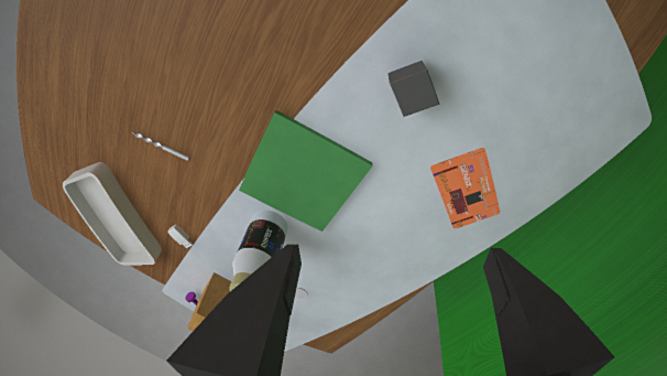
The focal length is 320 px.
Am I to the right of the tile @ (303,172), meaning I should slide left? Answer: yes
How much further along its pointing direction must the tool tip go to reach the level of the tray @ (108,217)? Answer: 16.2 centimetres
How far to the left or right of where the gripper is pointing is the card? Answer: right by 8.6 centimetres
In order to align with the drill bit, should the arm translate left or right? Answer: left
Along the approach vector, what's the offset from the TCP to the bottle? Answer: 11.0 centimetres
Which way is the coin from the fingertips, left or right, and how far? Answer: left by 9.6 centimetres
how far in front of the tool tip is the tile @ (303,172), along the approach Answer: 15.2 centimetres
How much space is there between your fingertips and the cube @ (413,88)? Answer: 13.2 centimetres
